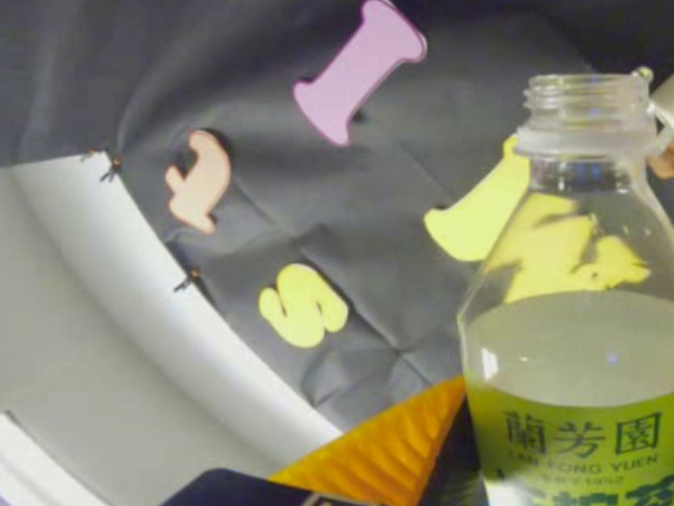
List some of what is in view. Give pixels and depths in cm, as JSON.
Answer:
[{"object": "bottle", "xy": [589, 340], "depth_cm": 9.3}]

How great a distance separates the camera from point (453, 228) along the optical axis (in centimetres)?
92.6

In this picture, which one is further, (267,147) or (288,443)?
(288,443)

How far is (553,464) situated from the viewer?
0.332 ft

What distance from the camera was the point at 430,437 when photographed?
116 mm

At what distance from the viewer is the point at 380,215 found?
1008 millimetres

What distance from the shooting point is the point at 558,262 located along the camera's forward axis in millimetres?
99

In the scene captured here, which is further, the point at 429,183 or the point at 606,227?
the point at 429,183

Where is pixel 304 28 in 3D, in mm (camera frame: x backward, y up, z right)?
(-930, 472, -97)

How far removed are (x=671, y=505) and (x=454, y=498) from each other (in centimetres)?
5.5

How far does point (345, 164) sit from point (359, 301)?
32.6 cm

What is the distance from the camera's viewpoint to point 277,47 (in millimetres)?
987

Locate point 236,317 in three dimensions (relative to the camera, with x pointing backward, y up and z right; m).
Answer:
(-1.340, -0.195, -0.277)

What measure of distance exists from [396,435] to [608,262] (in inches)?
2.68

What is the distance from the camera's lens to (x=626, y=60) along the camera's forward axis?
611 mm

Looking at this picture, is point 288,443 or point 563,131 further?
point 288,443

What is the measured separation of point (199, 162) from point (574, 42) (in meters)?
0.934

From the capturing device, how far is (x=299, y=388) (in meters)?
1.322
